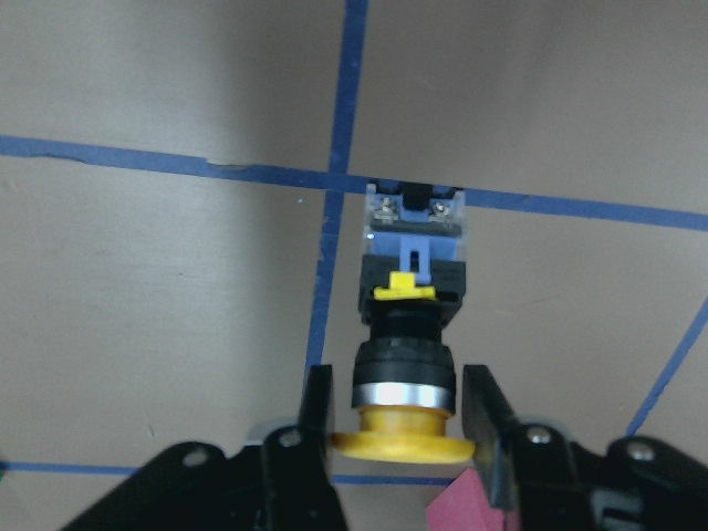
The button near (x=406, y=371) appears at a camera distance of 13.7 cm.
The depth of the surface at (x=243, y=290) is 29.2 cm.
Of the surface at (x=232, y=199) and the surface at (x=625, y=271), the one sitting further away is the surface at (x=625, y=271).
From the viewpoint of this photo, the surface at (x=643, y=210) is 28.2 cm away.
In this photo, of the surface at (x=120, y=238) and the surface at (x=273, y=60), the one closer to the camera is the surface at (x=273, y=60).
The distance from the camera to the surface at (x=349, y=282) is 29.4 cm.
Measured point to point, the surface at (x=643, y=210) and the button near (x=406, y=371) are 21.1 cm apart.
The actual distance between the surface at (x=349, y=282) and the surface at (x=625, y=271) is close to 16.2 cm.
